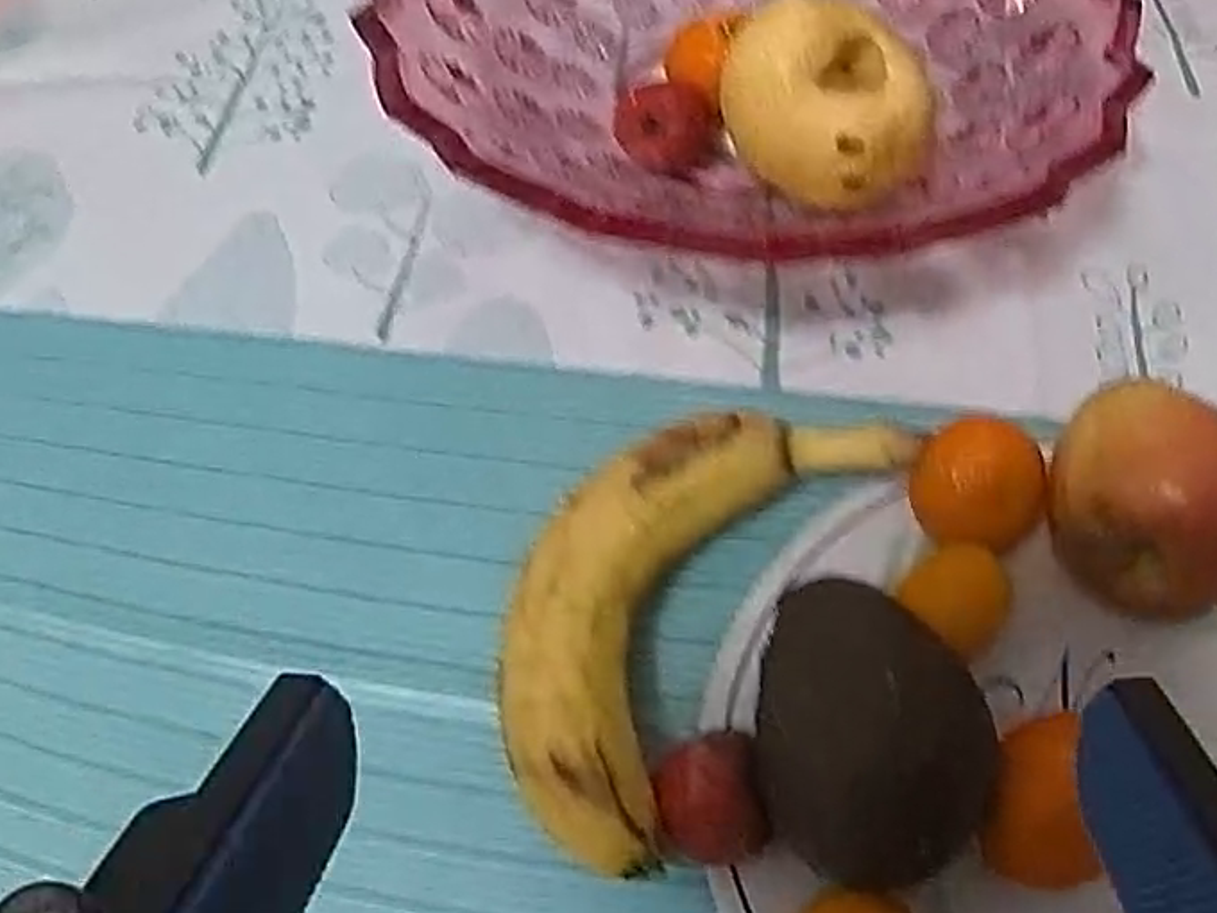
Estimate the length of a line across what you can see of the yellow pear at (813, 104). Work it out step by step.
Actual size ≈ 6.9 cm
Opposite edges: (722, 124), (930, 80)
Size in pixels = √((930 - 722)² + (124 - 80)²) = 213 px
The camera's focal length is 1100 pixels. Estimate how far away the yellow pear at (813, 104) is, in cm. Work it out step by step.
Depth = focal length × actual size / size in pixels = 1100 × 6.9 / 213 = 35.6 cm
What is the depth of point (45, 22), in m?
0.457
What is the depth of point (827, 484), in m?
0.328
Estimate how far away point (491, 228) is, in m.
0.381
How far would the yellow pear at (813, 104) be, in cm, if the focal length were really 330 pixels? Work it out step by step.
Depth = focal length × actual size / size in pixels = 330 × 6.9 / 213 = 10.7 cm
